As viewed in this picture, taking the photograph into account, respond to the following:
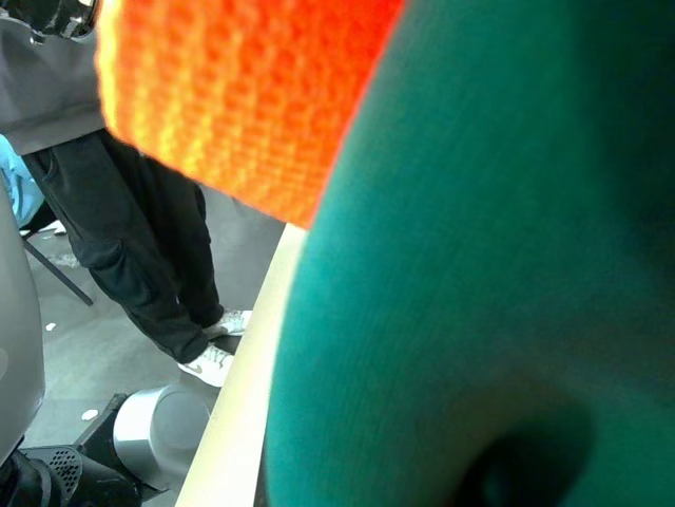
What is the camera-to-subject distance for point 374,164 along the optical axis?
0.05 metres

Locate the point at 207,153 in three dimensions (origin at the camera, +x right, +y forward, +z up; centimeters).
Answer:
(-1.6, 5.3, 1.3)

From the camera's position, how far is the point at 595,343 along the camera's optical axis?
2.32 inches

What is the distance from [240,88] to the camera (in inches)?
1.94

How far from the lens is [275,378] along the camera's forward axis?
55mm

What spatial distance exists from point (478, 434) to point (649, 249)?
0.04 meters

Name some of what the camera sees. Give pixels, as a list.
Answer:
- grey floor (96, 370)

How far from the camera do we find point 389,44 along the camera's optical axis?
1.75 inches

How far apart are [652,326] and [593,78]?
0.04 m

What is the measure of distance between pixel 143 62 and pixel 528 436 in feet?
0.26

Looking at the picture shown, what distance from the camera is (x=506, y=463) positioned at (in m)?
0.07

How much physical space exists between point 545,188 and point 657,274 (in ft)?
0.07

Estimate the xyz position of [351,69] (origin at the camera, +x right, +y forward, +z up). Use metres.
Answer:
(0.002, 0.049, 0.022)

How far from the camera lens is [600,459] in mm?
69

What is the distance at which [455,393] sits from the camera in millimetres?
58
